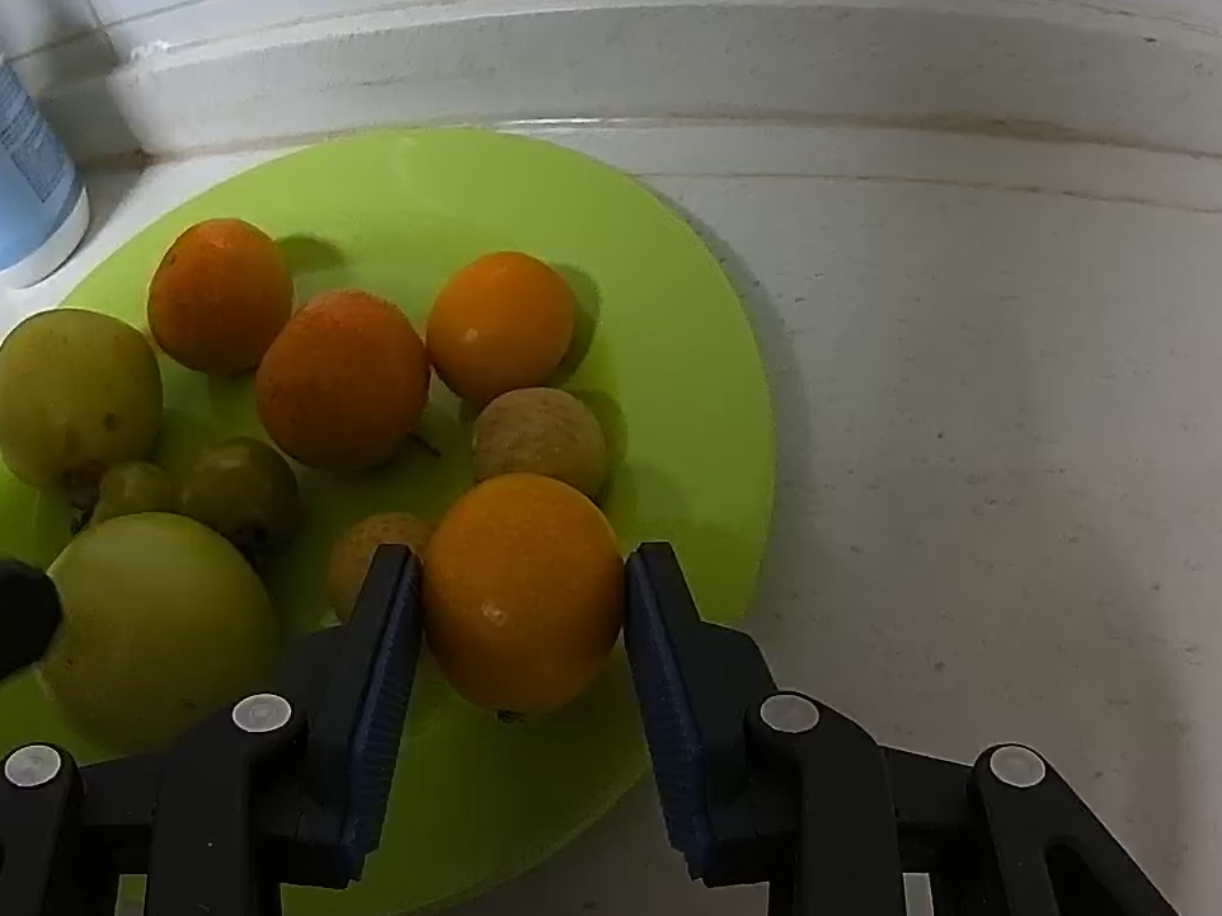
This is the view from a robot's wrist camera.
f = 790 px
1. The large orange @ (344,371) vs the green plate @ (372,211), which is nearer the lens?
Between the large orange @ (344,371) and the green plate @ (372,211), the one that comes first in depth is the large orange.
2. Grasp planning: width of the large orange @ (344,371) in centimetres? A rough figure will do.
The real-world width of the large orange @ (344,371) is close to 4 cm.
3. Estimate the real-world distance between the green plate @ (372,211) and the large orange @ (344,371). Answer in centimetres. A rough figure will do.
The segment joining the green plate @ (372,211) and the large orange @ (344,371) has a length of 8 cm.
